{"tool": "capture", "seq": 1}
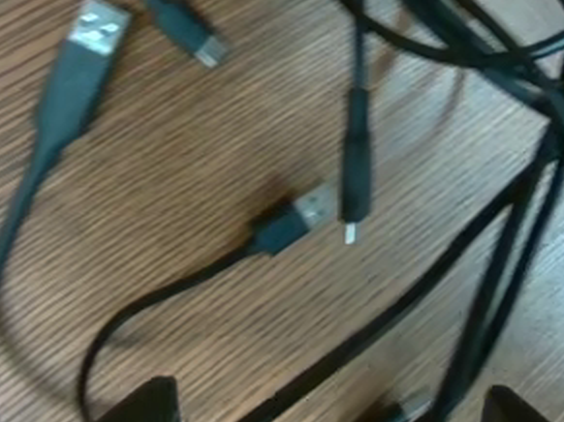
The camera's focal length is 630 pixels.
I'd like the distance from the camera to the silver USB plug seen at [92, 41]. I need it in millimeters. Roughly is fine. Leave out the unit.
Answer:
181
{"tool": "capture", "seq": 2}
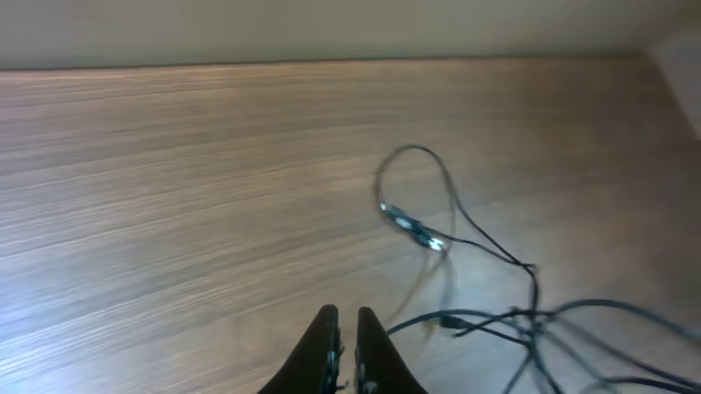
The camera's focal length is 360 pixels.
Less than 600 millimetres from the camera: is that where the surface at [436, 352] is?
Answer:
yes
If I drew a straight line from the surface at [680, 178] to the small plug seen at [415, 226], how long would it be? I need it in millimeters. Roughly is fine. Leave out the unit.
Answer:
597
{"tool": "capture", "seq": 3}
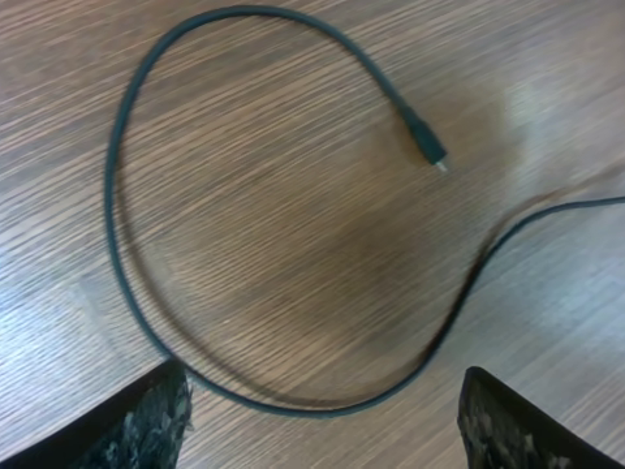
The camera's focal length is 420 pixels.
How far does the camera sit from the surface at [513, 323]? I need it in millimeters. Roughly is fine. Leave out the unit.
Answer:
263
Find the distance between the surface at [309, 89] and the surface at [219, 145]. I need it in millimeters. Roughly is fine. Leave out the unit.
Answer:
56
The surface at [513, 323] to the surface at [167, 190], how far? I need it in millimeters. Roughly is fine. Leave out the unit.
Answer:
221
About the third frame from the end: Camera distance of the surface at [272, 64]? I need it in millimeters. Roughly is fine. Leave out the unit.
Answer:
207
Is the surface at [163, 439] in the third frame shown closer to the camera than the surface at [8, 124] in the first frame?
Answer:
yes
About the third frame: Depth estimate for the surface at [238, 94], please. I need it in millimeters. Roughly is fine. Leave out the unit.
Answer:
212
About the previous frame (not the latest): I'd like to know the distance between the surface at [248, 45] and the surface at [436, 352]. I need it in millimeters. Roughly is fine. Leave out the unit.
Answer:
412
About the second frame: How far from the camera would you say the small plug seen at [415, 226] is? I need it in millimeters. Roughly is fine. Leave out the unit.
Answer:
437
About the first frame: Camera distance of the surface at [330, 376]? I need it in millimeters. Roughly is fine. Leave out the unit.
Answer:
218
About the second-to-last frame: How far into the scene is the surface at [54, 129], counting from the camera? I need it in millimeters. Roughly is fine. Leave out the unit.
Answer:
336
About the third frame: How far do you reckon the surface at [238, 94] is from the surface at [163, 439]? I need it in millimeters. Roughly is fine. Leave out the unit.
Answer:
169
